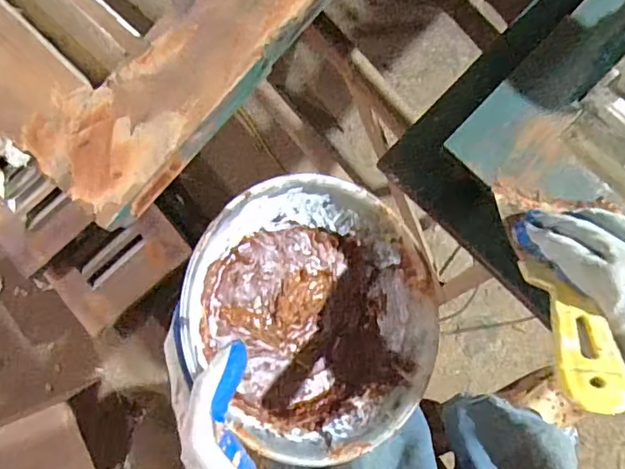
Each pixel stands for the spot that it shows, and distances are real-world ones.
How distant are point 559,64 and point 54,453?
115.5 cm

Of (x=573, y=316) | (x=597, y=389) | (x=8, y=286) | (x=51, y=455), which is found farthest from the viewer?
(x=8, y=286)

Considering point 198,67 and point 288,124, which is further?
point 288,124

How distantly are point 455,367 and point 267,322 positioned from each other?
2.815 ft

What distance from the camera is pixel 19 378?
4.432 ft

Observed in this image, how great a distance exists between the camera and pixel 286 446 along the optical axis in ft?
1.285

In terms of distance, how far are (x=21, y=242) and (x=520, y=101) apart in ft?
3.325

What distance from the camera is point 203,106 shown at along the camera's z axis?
333 millimetres

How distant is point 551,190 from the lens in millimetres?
453

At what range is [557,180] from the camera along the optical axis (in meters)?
0.452

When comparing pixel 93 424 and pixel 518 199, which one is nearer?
pixel 518 199

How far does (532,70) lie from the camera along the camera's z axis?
17.86 inches

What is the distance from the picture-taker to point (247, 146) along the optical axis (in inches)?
47.91

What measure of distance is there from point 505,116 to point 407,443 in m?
0.426

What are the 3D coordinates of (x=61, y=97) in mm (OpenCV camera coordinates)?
(-157, -86, 333)

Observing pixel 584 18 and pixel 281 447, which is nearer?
pixel 281 447

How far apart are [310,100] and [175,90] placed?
0.936 m

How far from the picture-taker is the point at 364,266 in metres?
0.495

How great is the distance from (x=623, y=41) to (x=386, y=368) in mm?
332

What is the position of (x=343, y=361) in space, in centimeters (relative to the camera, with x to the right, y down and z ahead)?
(2.8, 11.7, 49.8)

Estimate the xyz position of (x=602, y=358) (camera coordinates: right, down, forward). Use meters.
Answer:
(0.170, 0.072, 0.320)

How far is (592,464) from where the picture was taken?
1235 mm

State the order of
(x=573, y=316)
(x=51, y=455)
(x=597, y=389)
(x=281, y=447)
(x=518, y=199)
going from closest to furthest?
(x=597, y=389) → (x=573, y=316) → (x=281, y=447) → (x=518, y=199) → (x=51, y=455)
